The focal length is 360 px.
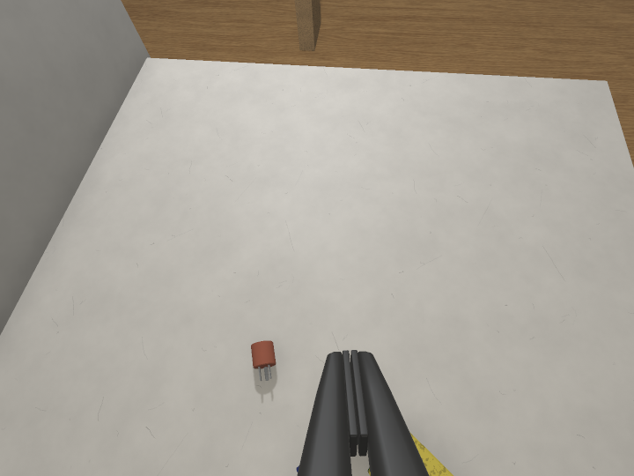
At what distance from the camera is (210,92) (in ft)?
2.37

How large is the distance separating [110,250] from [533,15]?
2544mm

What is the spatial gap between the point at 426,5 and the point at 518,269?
7.312 ft

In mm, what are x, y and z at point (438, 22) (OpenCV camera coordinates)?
(713, -1258, 2091)

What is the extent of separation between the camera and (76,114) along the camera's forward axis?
1.998 feet

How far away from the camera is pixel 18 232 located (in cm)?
52.8

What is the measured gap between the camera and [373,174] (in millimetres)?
609

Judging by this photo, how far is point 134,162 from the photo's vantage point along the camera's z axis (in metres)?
0.65

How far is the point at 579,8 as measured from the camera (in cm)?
207.9

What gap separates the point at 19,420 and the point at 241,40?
2163mm

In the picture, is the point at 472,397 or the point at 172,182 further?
the point at 172,182

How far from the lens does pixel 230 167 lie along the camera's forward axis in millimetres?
632

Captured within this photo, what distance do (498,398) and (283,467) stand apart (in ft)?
0.91

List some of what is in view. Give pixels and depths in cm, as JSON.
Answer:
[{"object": "charger", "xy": [263, 357], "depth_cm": 45.2}]

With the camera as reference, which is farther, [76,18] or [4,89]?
[76,18]

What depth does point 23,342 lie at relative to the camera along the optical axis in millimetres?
510

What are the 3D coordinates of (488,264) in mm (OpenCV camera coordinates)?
(251, 39, 525)

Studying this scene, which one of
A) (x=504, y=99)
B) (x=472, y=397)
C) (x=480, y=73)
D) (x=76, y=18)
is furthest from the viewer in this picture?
(x=480, y=73)
